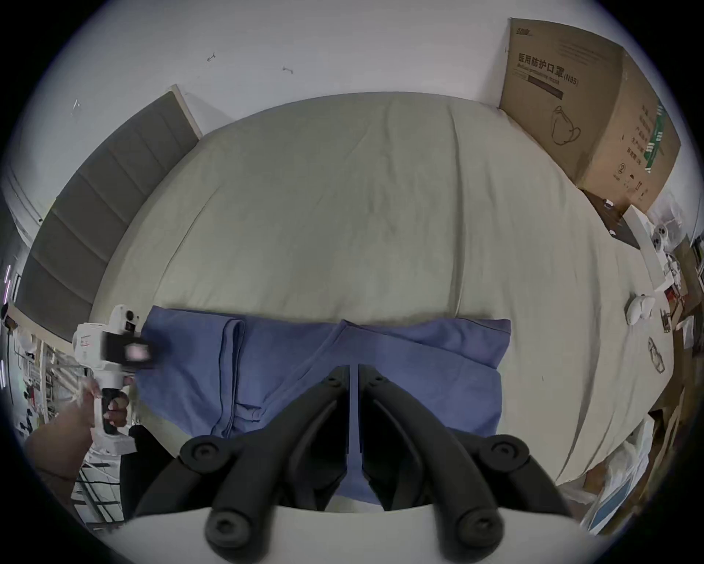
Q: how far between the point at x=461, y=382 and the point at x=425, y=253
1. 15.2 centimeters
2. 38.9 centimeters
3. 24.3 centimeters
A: 1. 15.2 centimeters
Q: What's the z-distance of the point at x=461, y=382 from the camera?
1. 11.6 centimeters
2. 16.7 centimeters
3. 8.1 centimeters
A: 2. 16.7 centimeters
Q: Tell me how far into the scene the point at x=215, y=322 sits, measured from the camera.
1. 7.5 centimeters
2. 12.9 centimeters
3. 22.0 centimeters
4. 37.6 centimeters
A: 3. 22.0 centimeters
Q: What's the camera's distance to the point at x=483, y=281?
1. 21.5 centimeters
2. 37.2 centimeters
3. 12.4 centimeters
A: 1. 21.5 centimeters
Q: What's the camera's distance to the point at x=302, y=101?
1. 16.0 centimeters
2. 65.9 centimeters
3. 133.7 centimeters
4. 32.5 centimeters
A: 2. 65.9 centimeters
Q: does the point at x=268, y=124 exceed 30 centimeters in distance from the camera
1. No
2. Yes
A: 2. Yes
